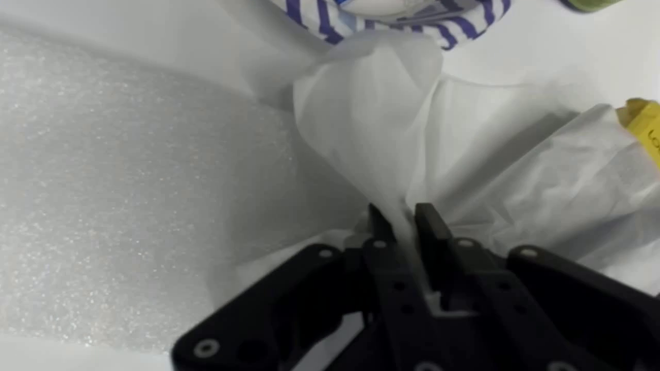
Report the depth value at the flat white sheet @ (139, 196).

The depth is 6.2 inches.

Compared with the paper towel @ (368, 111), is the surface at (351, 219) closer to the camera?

no

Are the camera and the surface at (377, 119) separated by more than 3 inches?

yes

